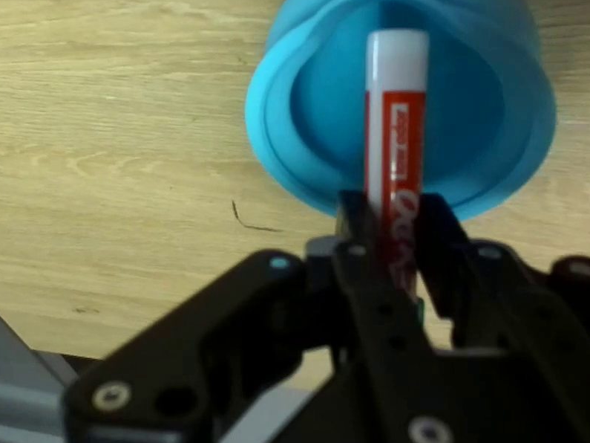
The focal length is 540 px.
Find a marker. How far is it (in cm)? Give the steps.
Pixel: (398, 46)
Edges: (365, 163), (422, 166)
Span in pixels = sqrt((422 - 365)^2 + (166 - 163)^2) = 57 px
Physical span: about 1.6 cm
Depth = focal length * physical span / span in pixels = 540 * 1.6 / 57 = 15.2 cm
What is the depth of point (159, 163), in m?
0.322
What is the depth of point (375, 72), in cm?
15.5
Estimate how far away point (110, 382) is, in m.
0.086
